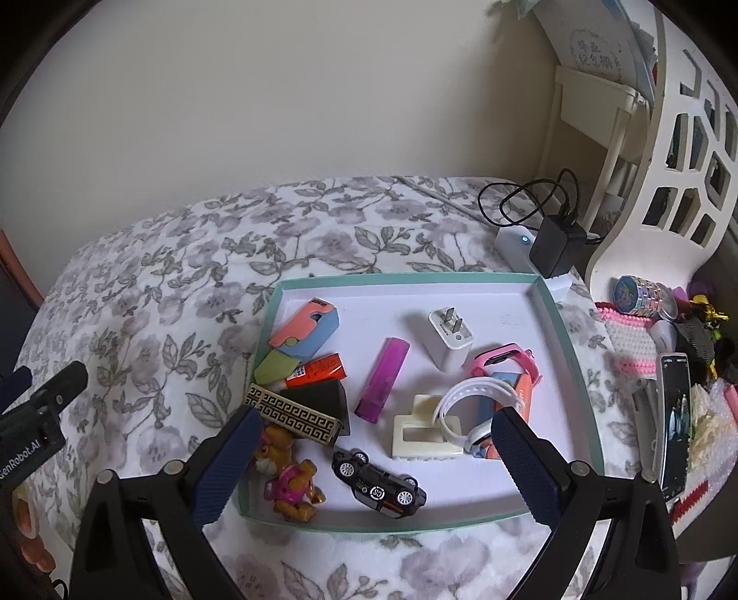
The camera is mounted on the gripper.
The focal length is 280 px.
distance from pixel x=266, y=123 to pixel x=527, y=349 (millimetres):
566
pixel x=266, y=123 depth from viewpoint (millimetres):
411
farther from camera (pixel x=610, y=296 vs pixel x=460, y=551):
pixel x=610, y=296
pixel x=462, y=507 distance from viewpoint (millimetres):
182
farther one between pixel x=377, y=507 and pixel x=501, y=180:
pixel x=501, y=180
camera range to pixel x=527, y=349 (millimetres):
261
